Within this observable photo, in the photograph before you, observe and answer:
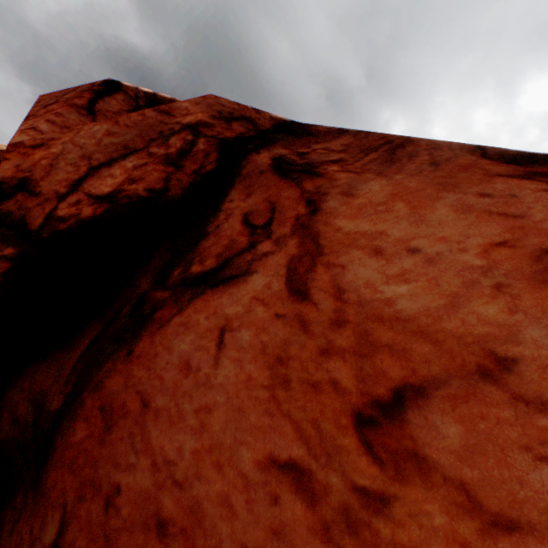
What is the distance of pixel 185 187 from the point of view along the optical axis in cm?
489

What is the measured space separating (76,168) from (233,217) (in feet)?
10.0

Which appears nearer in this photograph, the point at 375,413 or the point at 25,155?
the point at 375,413

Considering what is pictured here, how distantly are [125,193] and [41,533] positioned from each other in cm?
459

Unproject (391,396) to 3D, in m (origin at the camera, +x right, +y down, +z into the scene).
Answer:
(1.05, 1.08, 2.44)

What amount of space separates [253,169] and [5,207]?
438 cm

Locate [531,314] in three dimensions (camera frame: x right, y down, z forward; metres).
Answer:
(2.33, 0.37, 2.48)

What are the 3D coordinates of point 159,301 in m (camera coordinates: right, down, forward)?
(-1.82, 0.44, 4.36)

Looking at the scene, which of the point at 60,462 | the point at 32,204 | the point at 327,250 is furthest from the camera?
the point at 32,204

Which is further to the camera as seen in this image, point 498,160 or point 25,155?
point 25,155

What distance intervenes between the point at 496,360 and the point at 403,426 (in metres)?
0.99

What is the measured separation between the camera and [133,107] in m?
6.23

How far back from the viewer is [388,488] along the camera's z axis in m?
2.15

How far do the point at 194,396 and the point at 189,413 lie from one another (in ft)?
0.63

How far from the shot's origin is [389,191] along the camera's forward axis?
12.1ft

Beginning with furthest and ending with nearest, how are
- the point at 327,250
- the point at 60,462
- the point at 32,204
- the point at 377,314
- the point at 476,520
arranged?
the point at 32,204 > the point at 60,462 > the point at 327,250 > the point at 377,314 > the point at 476,520

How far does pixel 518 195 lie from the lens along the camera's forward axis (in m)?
3.19

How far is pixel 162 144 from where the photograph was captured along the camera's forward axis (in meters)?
4.80

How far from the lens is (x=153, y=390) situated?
356 centimetres

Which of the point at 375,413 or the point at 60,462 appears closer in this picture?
the point at 375,413

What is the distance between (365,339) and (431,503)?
129 cm

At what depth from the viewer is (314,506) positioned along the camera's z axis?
2.29 m

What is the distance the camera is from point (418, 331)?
263 cm
